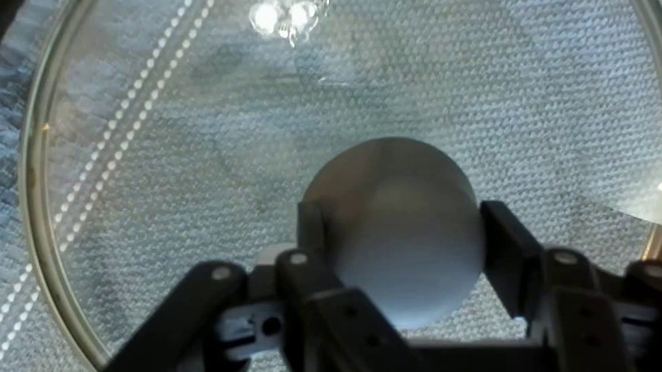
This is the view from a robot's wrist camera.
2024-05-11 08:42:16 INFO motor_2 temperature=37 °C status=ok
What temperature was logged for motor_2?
37 °C
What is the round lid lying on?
The lid is lying on a grey woven-looking cloth.
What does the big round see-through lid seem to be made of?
clear glass, with a metal rim
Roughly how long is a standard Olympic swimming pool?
50 metres
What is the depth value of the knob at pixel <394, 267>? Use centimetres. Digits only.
15.0
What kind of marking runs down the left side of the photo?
Two parallel rows of small pale dots, like stitching, run diagonally down the left side.
